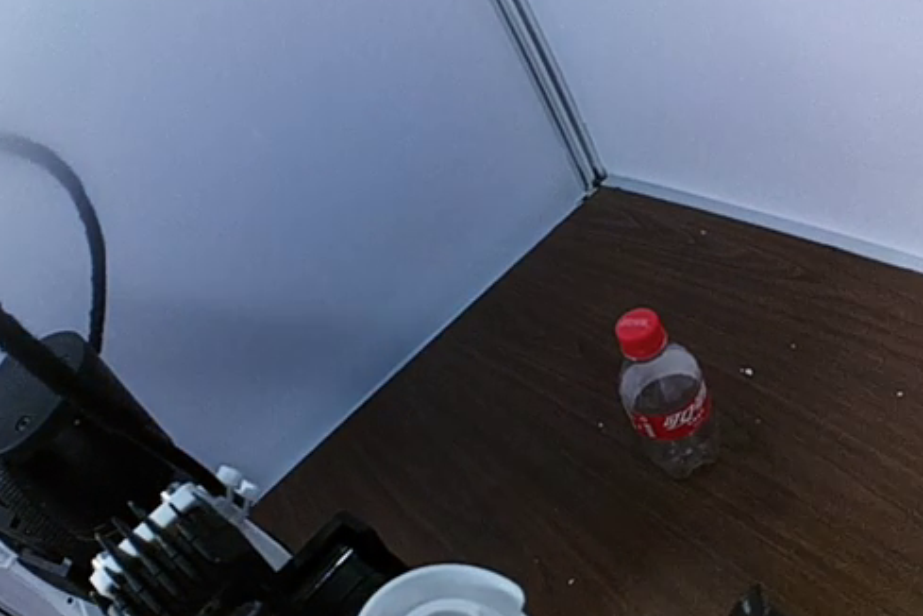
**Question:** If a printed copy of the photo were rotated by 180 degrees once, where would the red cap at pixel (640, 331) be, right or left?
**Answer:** left

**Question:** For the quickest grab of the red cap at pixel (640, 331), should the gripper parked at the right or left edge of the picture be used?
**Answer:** right

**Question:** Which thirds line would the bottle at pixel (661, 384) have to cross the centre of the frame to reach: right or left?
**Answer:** left

